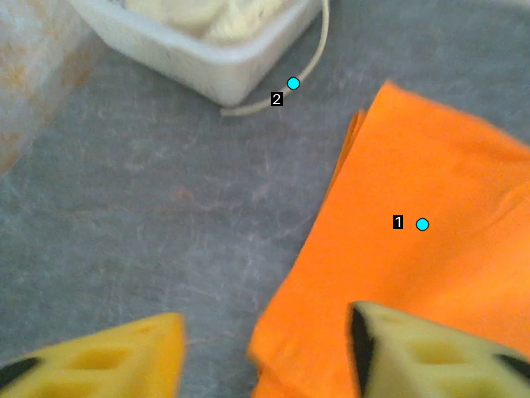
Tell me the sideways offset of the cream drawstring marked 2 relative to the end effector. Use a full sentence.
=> Centering the tool tip on the cream drawstring marked 2 calls for a sideways translation of 2.9 cm to the right.
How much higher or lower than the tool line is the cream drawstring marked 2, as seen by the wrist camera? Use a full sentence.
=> On the wrist cam picture, the cream drawstring marked 2 is away from where the fingers aim, vertically, by 3.2 cm up.
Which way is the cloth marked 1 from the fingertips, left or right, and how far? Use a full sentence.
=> The lateral shift required before the jaws line up with the cloth marked 1 is 13.8 cm to the right.
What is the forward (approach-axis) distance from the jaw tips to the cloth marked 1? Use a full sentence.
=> The fingertips would come level with the cloth marked 1 after a forward move of 17.9 cm.
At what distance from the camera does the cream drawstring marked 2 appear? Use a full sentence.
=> The distance from the camera to the cream drawstring marked 2 is 35.3 cm.
